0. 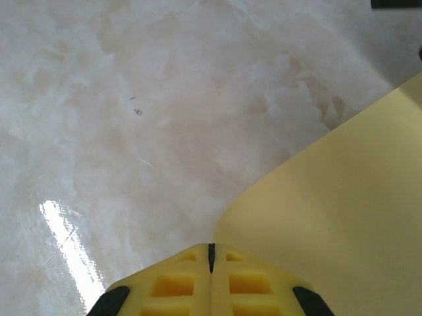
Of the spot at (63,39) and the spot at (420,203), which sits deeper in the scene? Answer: The spot at (63,39).
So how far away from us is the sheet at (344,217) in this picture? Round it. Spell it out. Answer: Thirteen centimetres.
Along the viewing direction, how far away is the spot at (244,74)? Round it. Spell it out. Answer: Sixteen centimetres.
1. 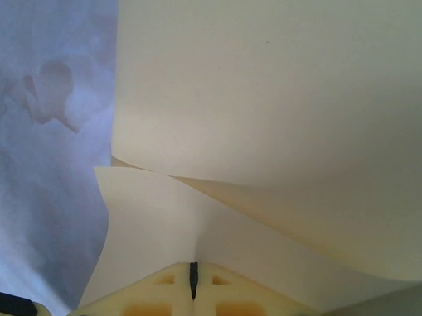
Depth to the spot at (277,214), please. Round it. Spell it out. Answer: Eight centimetres.
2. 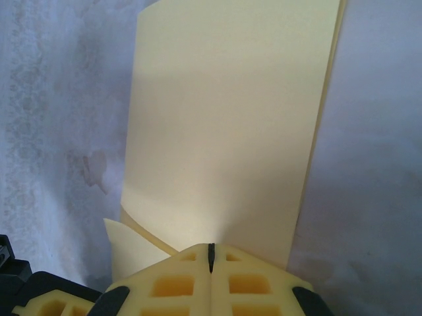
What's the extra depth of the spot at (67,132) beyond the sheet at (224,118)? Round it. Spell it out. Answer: Twelve centimetres.
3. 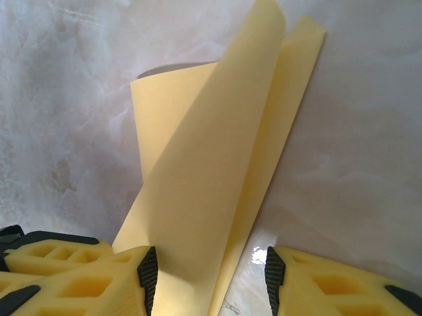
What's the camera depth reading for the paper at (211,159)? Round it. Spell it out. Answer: Nine centimetres.
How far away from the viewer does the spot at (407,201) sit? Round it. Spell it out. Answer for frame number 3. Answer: Six centimetres.
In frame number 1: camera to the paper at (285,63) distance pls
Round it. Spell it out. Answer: Seven centimetres.
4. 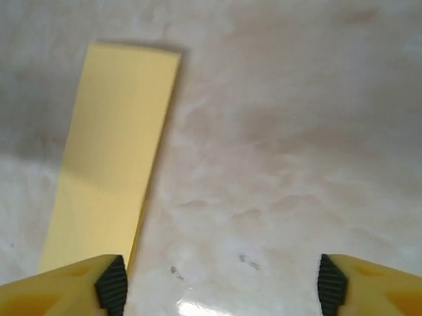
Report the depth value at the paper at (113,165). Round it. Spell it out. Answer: Twenty-six centimetres.
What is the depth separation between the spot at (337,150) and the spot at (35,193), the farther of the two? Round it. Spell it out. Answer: Twelve centimetres.
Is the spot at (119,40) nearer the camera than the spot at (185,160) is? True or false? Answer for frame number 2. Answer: False.
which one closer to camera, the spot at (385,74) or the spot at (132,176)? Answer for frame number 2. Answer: The spot at (385,74).
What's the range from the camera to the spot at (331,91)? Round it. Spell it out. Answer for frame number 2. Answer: Seven centimetres.
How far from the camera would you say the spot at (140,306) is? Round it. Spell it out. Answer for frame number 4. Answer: Twenty-four centimetres.
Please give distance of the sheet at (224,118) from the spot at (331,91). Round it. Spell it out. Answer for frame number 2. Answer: Four centimetres.
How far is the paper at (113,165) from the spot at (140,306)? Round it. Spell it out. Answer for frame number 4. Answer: Ten centimetres.
